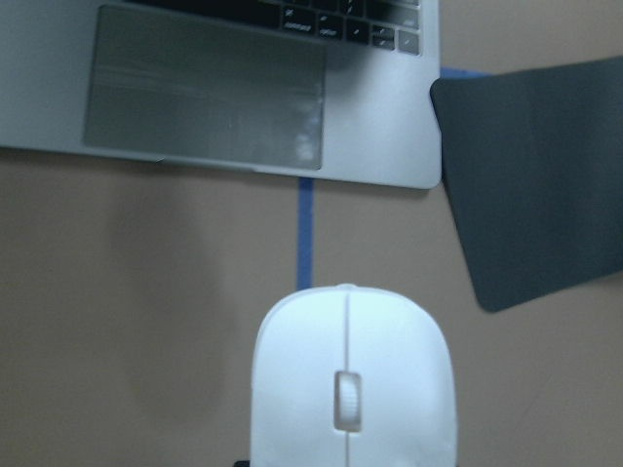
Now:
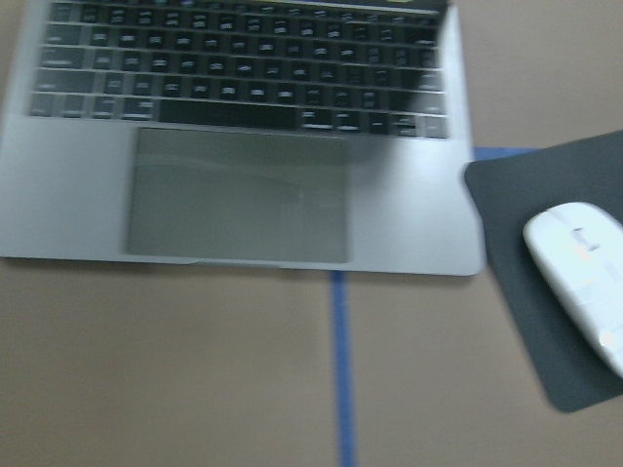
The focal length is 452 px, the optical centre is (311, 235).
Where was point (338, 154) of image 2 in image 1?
[316, 59]
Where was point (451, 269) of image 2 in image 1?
[413, 182]
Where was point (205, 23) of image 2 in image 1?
out of view
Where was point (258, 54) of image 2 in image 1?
out of view
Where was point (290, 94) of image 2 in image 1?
out of view
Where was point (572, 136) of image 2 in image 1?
[526, 66]
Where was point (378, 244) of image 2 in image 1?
[350, 153]
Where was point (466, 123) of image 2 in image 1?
[437, 41]
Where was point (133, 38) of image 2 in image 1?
out of view
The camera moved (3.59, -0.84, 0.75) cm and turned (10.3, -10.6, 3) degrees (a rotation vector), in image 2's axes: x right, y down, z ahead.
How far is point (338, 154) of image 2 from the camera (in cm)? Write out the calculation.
Match in image 1: (316, 59)
Lens distortion: small
With the camera's turn undone = (316, 59) rotated by (-10.3, 10.6, -3) degrees = (392, 143)
Parallax in x = 392 - 338 = 54 px
Pixels from centre = 392 - 311 = 81 px
Depth = (focal length · move right - pixels from centre · move ahead) / parallax = (452 · 3.59 - 81 · 0.75) / 54 = (1622.68 - 60.75) / 54 = 1561.93 / 54 = 28.9 cm
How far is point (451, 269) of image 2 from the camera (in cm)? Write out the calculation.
Match in image 1: (413, 182)
Lens distortion: small
With the camera's turn undone = (413, 182) rotated by (-10.3, 10.6, -3) degrees = (504, 255)
Parallax in x = 504 - 451 = 53 px
Pixels from centre = 504 - 311 = 193 px
Depth = (focal length · move right - pixels from centre · move ahead) / parallax = (452 · 3.59 - 193 · 0.75) / 53 = (1622.68 - 144.75) / 53 = 1477.93 / 53 = 27.9 cm
